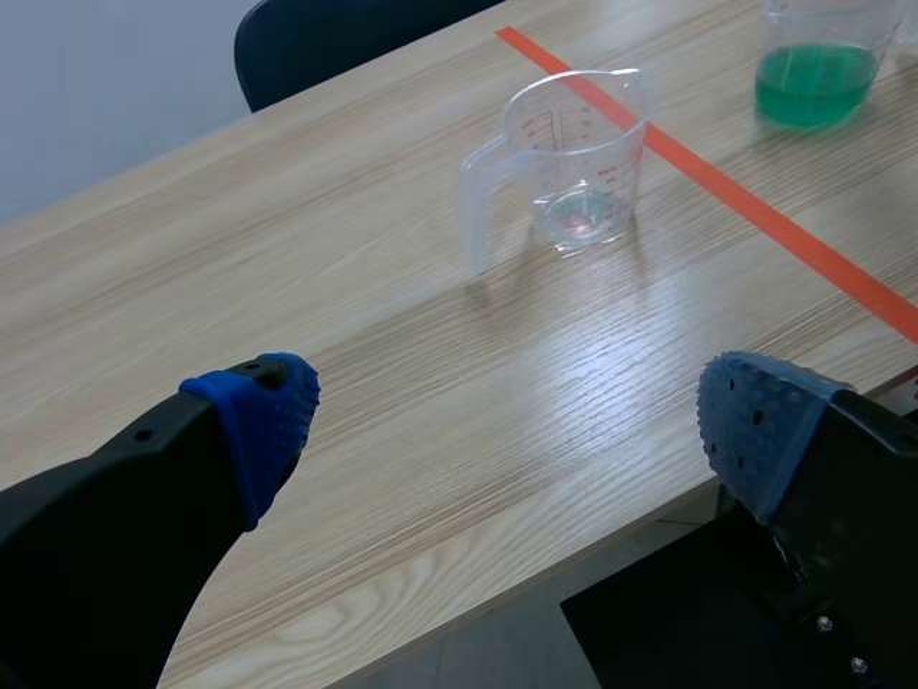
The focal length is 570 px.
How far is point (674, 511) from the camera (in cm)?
28.3
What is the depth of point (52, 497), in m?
0.061
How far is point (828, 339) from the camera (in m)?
0.309
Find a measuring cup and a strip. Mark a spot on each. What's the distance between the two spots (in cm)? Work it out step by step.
Measuring cup: pixel (571, 161), depth ≈ 33.0 cm
Strip: pixel (891, 307), depth ≈ 31.1 cm
Offset in the image plane ≈ 19.6 cm
Depth offset = 33.0 - 31.1 = 1.9 cm
Total distance = √(offset in the image plane² + depth offset²) = √(19.6² + 1.9²) = 19.7 cm
